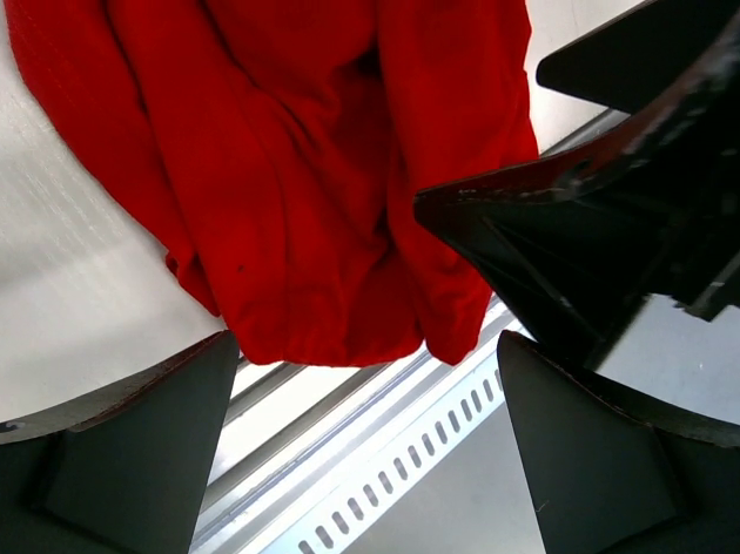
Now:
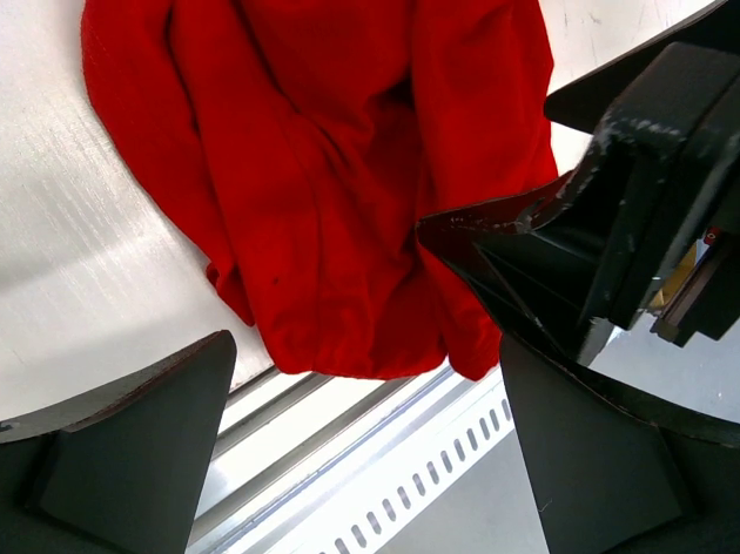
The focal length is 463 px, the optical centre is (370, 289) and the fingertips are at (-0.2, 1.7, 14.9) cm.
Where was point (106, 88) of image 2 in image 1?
[38, 63]
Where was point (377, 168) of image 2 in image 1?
[345, 146]
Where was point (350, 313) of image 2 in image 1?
[321, 300]
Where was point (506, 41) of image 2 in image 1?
[480, 6]
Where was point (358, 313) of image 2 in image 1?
[330, 299]
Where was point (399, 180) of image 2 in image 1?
[369, 158]
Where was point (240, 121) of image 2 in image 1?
[192, 98]
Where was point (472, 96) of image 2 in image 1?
[445, 66]
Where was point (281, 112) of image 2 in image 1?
[238, 87]
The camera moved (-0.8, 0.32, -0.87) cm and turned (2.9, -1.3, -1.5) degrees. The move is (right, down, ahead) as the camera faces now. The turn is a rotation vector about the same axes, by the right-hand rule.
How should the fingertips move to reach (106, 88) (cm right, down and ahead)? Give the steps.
In image 1: (38, 63)
Lens distortion: small
Without the rotation = (38, 63) rotated by (-2.9, 1.3, 1.5) degrees = (66, 86)
Disparity in x = 66 - 106 = -40 px
Pixels from centre = 66 - 370 = -304 px
Depth = (focal length × move right - pixels from centre × move ahead) / disparity = (463 × (-0.8) - (-304) × (-0.87)) / (-40) = (-370.4 - 264.48) / (-40) = -634.88 / (-40) = 15.9 cm
Right of the camera ≈ -9.2 cm
Down from the camera ≈ -7.0 cm
From the fingertips = (right, down, depth) - fingertips = (-9.2, -7.0, 15.9) - (-0.2, 1.7, 14.9) = (-9.0, -8.7, 1.0) cm
Between the fingers? no
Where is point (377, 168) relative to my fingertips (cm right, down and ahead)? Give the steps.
In image 1: (345, 146)
Lens distortion: small
Without the rotation = (345, 146) rotated by (-2.9, 1.3, 1.5) degrees = (359, 171)
Disparity in x = 359 - 377 = -18 px
Pixels from centre = 359 - 370 = -11 px
Depth = (focal length × move right - pixels from centre × move ahead) / disparity = (463 × (-0.8) - (-11) × (-0.87)) / (-18) = (-370.4 - 9.57) / (-18) = -379.97 / (-18) = 21.1 cm
Right of the camera = (x - centre x) × depth / focal length = (377 - 370) × 21.1 / 463 = 0.3 cm
Down from the camera = (y - centre y) × depth / focal length = (168 - 289) × 21.1 / 463 = -5.5 cm
From the fingertips = (right, down, depth) - fingertips = (0.3, -5.5, 21.1) - (-0.2, 1.7, 14.9) = (0.5, -7.2, 6.2) cm
Between the fingers? no
